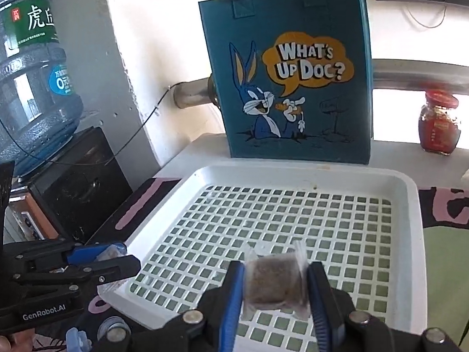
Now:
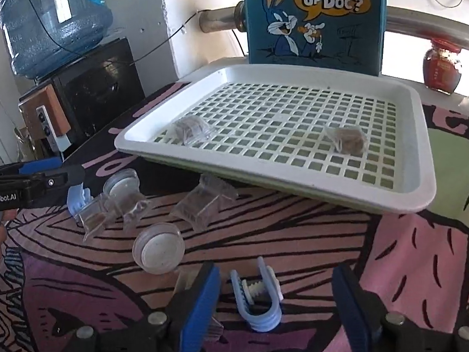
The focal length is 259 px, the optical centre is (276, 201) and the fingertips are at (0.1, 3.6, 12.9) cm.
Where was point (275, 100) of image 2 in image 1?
[260, 209]
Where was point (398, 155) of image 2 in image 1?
[392, 280]
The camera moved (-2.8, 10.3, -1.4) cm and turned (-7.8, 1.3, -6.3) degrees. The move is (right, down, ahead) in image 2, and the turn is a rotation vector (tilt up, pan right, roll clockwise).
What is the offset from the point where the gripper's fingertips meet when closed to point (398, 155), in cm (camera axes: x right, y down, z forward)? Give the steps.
Match in image 1: (392, 280)
Lens distortion: too large to triangulate
Estimated depth ≈ 22.0 cm
Right of the camera ≈ 11.4 cm
Down from the camera ≈ -4.3 cm
From the fingertips = (right, down, depth) - fingertips = (11.4, -4.3, 22.0) - (0.1, 3.6, 12.9) = (11.3, -7.9, 9.1) cm
Between the fingers? no
